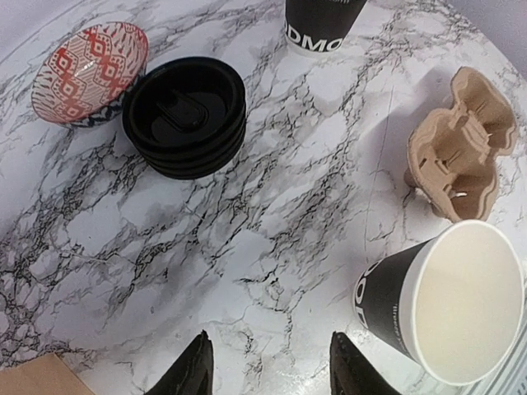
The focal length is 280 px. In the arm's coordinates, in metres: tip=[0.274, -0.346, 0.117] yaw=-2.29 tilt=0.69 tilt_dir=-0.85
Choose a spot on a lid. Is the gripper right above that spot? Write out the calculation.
Lid: at (189, 102)
Spot straight below the gripper: (256, 310)
Gap right in the image: about -0.052 m
Gap up in the image: about 0.152 m
Image right, in the arm's axes = (cos(yaw), sin(yaw)) = (cos(-2.29), sin(-2.29)) = (-0.659, -0.752)
Image up, in the arm's axes = (-sin(yaw), cos(yaw)) = (0.752, -0.659)
Move = gap right * image right + gap up * image up = -0.052 * (-0.659, -0.752) + 0.152 * (0.752, -0.659) = (0.149, -0.061) m
Target = tip + move = (0.274, -0.346) + (0.149, -0.061) = (0.423, -0.407) m
Length of the move = sqrt(0.149^2 + (-0.061)^2) = 0.161 m
Lined up (within 0.02 m)? 0.161 >= 0.02, so no
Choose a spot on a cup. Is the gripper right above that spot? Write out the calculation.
Cup: at (317, 24)
Spot straight below the gripper: (256, 310)
Gap right in the image: about 0.054 m
Gap up in the image: about 0.242 m
Image right, in the arm's axes = (cos(yaw), sin(yaw)) = (cos(-2.29), sin(-2.29)) = (-0.659, -0.752)
Image up, in the arm's axes = (-sin(yaw), cos(yaw)) = (0.752, -0.659)
Move = gap right * image right + gap up * image up = 0.054 * (-0.659, -0.752) + 0.242 * (0.752, -0.659) = (0.146, -0.200) m
Target = tip + move = (0.274, -0.346) + (0.146, -0.200) = (0.420, -0.546) m
Length of the move = sqrt(0.146^2 + (-0.200)^2) = 0.248 m
Lined up (within 0.02 m)? 0.248 >= 0.02, so no
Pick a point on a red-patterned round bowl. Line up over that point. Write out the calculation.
Red-patterned round bowl: at (83, 82)
Spot straight below the gripper: (256, 310)
Gap right in the image: about -0.180 m
Gap up in the image: about 0.207 m
Image right, in the arm's axes = (cos(yaw), sin(yaw)) = (cos(-2.29), sin(-2.29)) = (-0.659, -0.752)
Image up, in the arm's axes = (-sin(yaw), cos(yaw)) = (0.752, -0.659)
Move = gap right * image right + gap up * image up = -0.180 * (-0.659, -0.752) + 0.207 * (0.752, -0.659) = (0.274, -0.001) m
Target = tip + move = (0.274, -0.346) + (0.274, -0.001) = (0.548, -0.347) m
Length of the move = sqrt(0.274^2 + (-0.001)^2) = 0.274 m
Lined up before the move (within 0.02 m)? 0.274 >= 0.02, so no
